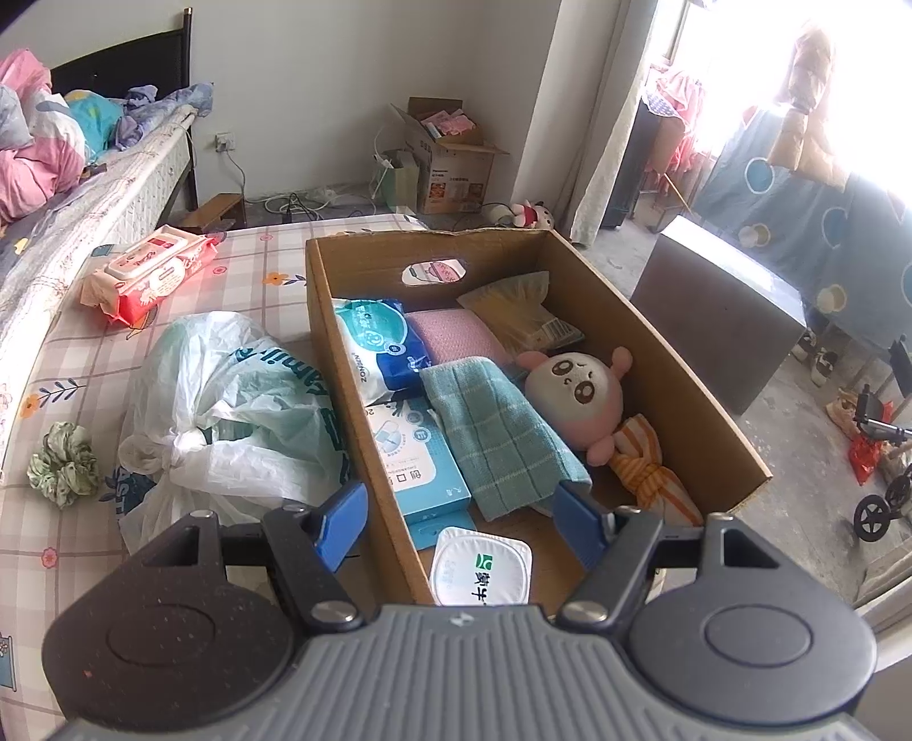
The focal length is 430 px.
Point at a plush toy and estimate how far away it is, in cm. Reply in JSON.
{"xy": [574, 392], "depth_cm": 36.9}
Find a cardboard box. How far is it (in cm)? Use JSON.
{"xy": [707, 451], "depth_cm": 32.8}
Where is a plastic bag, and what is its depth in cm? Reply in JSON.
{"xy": [229, 420], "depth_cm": 24.6}
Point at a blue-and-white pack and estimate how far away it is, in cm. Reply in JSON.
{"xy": [385, 351], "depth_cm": 39.4}
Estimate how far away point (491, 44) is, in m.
1.458
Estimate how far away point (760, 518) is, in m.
0.971
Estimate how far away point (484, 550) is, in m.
0.261
